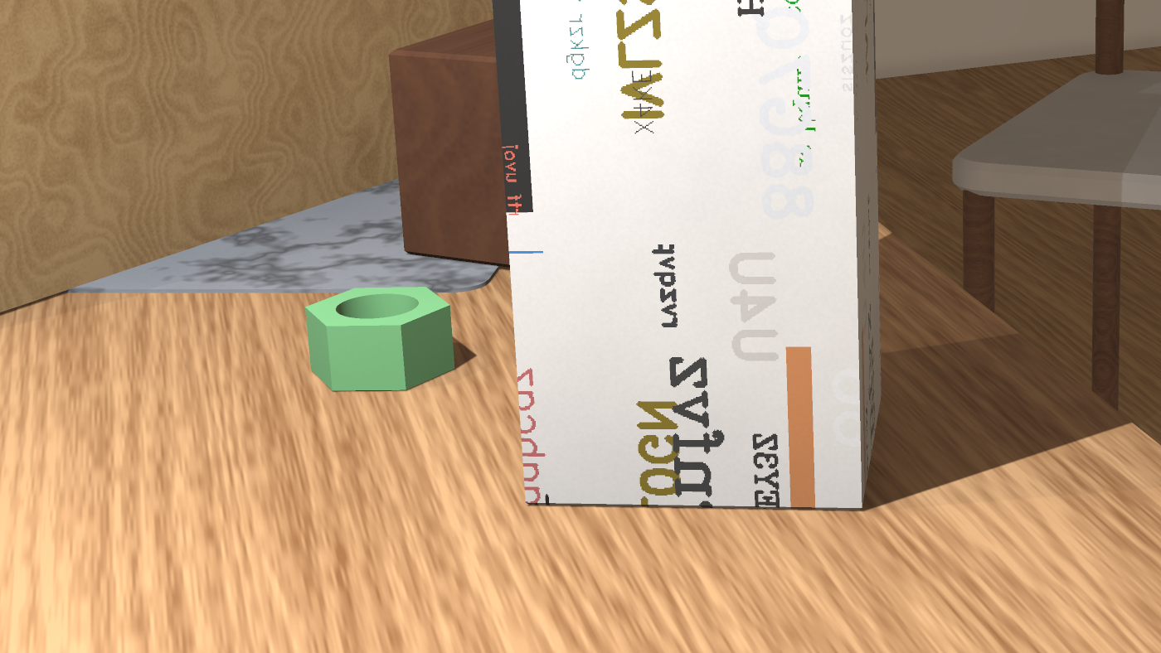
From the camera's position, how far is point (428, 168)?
2.231ft

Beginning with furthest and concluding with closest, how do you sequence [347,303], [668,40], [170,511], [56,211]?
[56,211] → [347,303] → [170,511] → [668,40]

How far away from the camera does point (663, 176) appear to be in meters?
0.48

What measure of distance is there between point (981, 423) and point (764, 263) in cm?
8.7

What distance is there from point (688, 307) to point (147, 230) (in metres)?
0.26

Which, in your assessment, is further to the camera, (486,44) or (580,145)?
(486,44)

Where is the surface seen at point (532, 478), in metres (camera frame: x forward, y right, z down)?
(0.502, -0.010, 0.032)

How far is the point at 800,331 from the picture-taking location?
481 millimetres

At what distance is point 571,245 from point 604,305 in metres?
0.01

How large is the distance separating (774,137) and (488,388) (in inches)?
5.34

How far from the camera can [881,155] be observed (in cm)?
403.7

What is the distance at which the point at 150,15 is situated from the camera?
2.259 ft

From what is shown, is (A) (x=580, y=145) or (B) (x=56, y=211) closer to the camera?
(A) (x=580, y=145)

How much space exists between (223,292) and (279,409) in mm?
107

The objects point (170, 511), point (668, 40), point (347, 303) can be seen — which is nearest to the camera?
point (668, 40)

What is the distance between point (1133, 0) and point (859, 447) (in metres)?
4.43

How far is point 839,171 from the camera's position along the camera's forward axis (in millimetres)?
469

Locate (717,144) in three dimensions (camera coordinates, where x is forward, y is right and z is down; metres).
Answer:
(0.472, 0.027, -0.036)

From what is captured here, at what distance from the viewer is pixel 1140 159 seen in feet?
6.75

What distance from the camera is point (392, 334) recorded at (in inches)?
22.68

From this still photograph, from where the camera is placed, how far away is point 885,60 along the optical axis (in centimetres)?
462.6

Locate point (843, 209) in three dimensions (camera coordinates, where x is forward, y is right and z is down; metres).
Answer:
(0.472, 0.052, -0.023)
